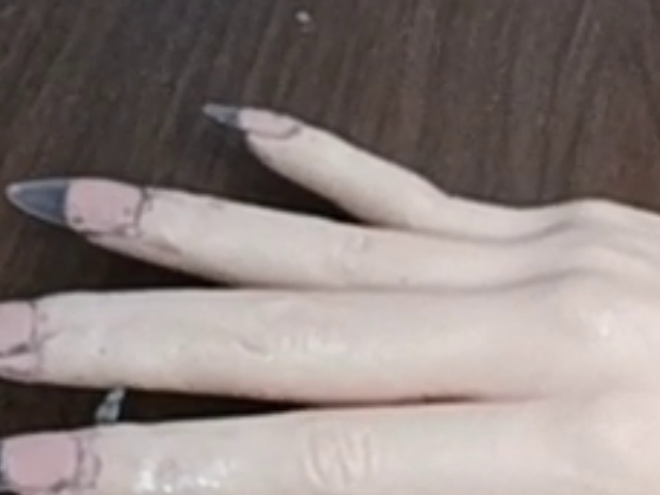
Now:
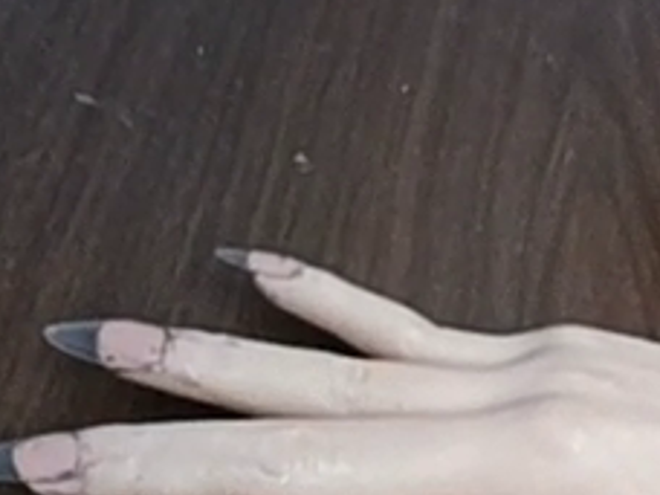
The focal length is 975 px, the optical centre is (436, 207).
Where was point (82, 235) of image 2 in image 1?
[58, 92]
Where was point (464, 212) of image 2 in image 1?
[481, 80]
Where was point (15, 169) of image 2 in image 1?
out of view
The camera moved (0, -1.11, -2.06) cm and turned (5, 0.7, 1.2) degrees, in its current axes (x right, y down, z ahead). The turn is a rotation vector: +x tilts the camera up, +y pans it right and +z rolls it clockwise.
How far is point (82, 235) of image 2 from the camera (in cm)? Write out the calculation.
Match in image 1: (58, 92)
Lens distortion: too large to triangulate
Depth by eye ≈ 20.0 cm
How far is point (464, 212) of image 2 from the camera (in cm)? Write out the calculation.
Match in image 1: (481, 80)
Lens distortion: small
Corrected for the turn = (481, 80) rotated by (-5, -0.7, -1.2) degrees = (467, 165)
Disparity in y = 165 - 212 = -47 px
Pixels from centre = 165 - 207 = -42 px
Depth = (focal length · move down - pixels from centre · move ahead) / disparity = (975 · (-1.11) - (-42) · (-2.06)) / (-47) = (-1082.25 - 86.52) / (-47) = -1168.77 / (-47) = 24.9 cm
